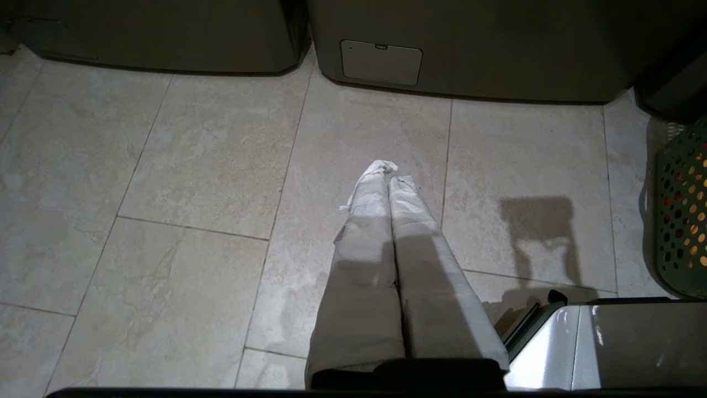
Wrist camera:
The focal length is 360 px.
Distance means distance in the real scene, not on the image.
The straight-line distance between pixel (293,27) and pixel (517,45) is 46 centimetres.
Weighing pixel (684,242) against pixel (293,27) for camera distance, the nearer is pixel (684,242).
Between pixel (517,231) and pixel (349,119), the distance is 44 centimetres.
In this image, the depth of pixel (517,231) is roughly 72 centimetres.
From where the picture was taken, pixel (222,328) is about 67 centimetres away.
Relative to the camera, pixel (517,45) sits at a depth of 65 centimetres.
In this image, the depth of pixel (349,119) is roughly 82 centimetres.
From pixel (222,328) to pixel (684,242) it is 84 centimetres.
